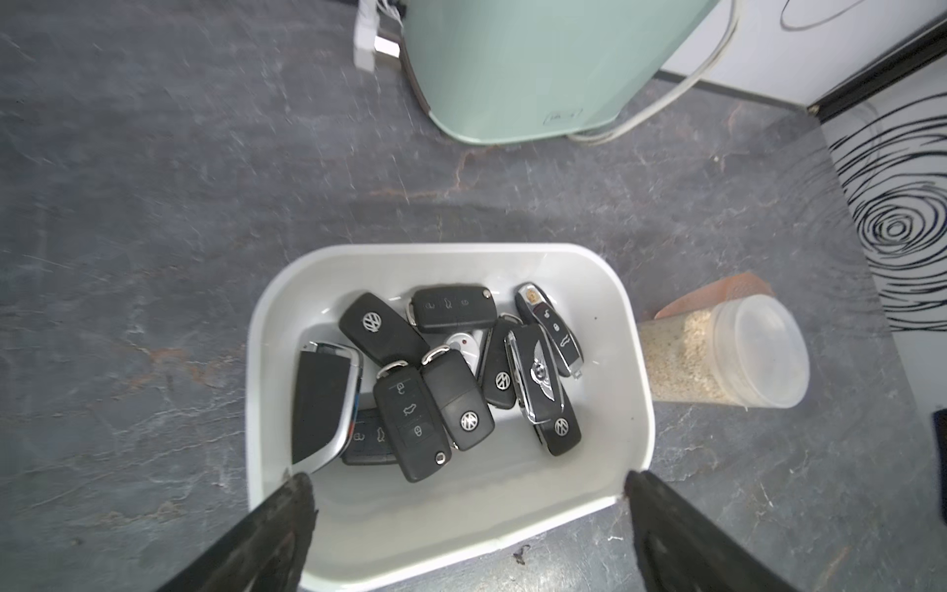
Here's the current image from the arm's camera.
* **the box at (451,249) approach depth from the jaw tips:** 139 millimetres
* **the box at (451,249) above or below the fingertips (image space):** above
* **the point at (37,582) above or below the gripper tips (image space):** below
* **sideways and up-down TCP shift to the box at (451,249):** 11 millimetres to the left, then 19 millimetres up
